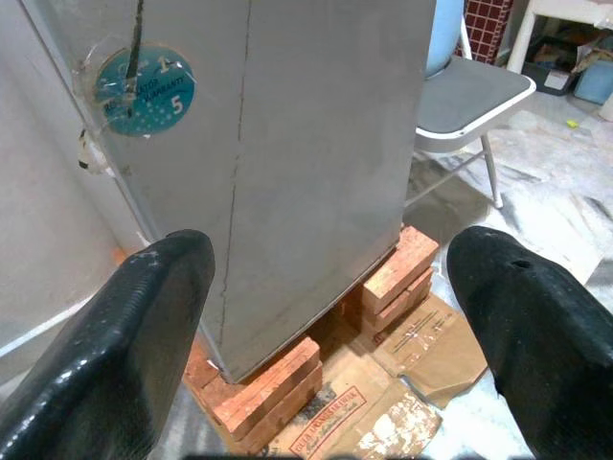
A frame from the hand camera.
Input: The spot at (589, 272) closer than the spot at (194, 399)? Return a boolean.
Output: false
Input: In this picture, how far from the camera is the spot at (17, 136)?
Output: approx. 26.2 inches
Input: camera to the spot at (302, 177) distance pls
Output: approx. 18.6 inches
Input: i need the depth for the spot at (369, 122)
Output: approx. 20.4 inches
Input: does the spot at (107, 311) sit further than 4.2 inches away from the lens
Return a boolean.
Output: false
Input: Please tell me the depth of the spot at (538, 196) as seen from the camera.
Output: approx. 47.2 inches
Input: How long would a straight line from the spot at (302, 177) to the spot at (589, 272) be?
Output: approx. 36.5 inches
